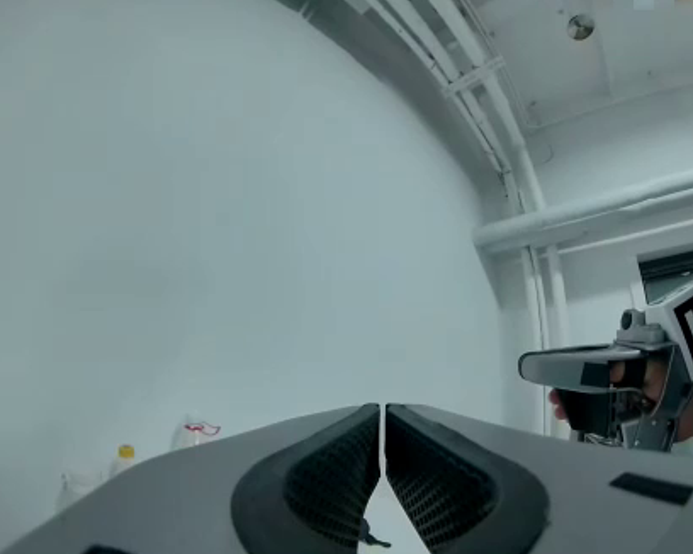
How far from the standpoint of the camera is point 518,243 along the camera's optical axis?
5.334ft

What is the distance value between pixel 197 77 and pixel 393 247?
89.4 centimetres

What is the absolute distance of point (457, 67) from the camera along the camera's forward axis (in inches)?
48.50

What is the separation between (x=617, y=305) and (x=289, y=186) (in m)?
2.210

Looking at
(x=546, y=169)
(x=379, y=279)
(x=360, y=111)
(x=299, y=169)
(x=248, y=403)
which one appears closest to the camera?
(x=248, y=403)

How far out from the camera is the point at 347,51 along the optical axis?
1123 mm

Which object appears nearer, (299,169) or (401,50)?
(299,169)

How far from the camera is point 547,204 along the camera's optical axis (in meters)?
1.610

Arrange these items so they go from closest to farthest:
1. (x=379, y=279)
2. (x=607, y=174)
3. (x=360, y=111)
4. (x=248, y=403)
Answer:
(x=248, y=403) → (x=379, y=279) → (x=360, y=111) → (x=607, y=174)

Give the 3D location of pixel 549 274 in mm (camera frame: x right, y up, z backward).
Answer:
(1499, 24, -1554)

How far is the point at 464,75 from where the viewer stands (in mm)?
1199

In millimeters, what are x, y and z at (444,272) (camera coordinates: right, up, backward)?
(520, 24, -1300)

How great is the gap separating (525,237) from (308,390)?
172.6 centimetres

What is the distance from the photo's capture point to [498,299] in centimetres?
188.5

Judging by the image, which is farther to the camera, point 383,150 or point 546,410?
point 546,410

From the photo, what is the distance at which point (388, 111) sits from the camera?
4.132 feet

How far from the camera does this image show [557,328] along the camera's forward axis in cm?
141.5

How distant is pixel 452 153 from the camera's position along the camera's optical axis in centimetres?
181.5

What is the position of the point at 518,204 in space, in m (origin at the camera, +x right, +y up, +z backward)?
(1.354, 0.588, -1.721)

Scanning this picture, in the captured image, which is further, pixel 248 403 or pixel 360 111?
pixel 360 111

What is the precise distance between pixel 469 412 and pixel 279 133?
1602 millimetres

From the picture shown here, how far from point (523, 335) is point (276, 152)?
2.077 m

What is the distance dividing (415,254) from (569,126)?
6.766 feet
